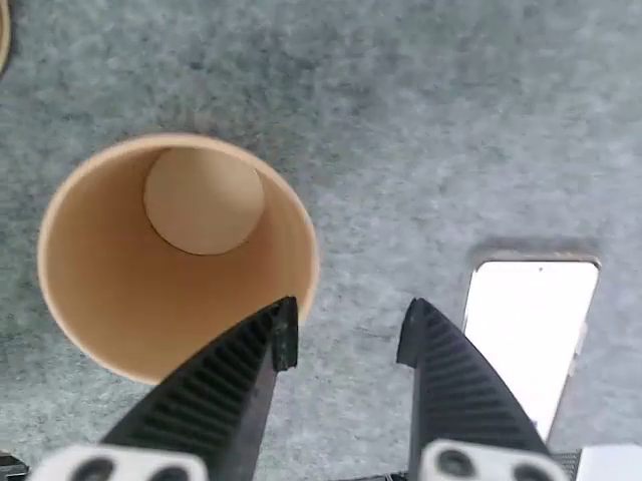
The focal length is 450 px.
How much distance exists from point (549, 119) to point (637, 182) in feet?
0.226

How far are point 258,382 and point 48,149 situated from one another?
147mm

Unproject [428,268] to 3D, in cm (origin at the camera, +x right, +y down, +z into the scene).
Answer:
(5.9, 1.7, 23.8)

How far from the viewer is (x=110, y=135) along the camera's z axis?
190 millimetres

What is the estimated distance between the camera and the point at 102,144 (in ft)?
0.625

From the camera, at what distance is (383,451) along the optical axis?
296 mm

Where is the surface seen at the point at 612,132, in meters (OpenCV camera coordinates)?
(0.150, -0.052, 0.230)

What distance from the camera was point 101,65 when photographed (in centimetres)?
18.0

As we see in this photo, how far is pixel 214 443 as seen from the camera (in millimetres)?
82

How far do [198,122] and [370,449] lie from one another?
0.227 metres

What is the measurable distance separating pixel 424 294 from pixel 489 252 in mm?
40

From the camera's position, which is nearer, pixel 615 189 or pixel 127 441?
pixel 127 441

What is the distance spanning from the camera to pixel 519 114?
8.59 inches

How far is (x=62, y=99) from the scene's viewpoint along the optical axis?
0.182 m

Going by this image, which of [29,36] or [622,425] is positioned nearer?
[29,36]

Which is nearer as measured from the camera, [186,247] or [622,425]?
[186,247]

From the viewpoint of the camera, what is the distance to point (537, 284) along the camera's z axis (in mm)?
258

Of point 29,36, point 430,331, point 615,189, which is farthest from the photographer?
point 615,189

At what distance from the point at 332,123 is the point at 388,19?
0.159 ft

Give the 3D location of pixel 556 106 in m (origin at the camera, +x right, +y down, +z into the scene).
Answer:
(0.116, -0.062, 0.220)

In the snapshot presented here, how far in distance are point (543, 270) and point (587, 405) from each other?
0.392 feet

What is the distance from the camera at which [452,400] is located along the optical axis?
0.300ft

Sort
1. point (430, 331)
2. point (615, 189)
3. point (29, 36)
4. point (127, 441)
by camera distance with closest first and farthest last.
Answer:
point (127, 441) < point (430, 331) < point (29, 36) < point (615, 189)
